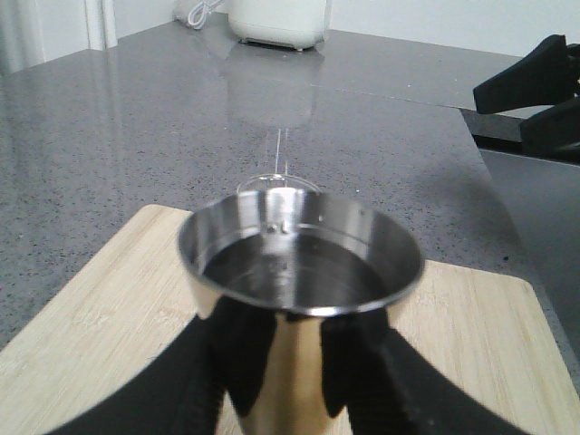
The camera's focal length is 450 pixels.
Quick one: depth of the point at (323, 47)? A rough figure will do.
=> 101 cm
Does the point at (235, 327) lie farther from the camera than the point at (481, 20)? Reply YES or NO.
=> NO
Camera-to-point at (26, 232) range? A rough figure will do.
=> 32 cm
At what distance from the camera does the point at (265, 319) appear? A rough figure will do.
=> 7 cm
Estimate the real-world distance between the point at (131, 233) and the point at (26, 232). A rough figure will do.
=> 8 cm
what is distance of the point at (131, 233) to the camera
A rough figure will do.
=> 30 cm
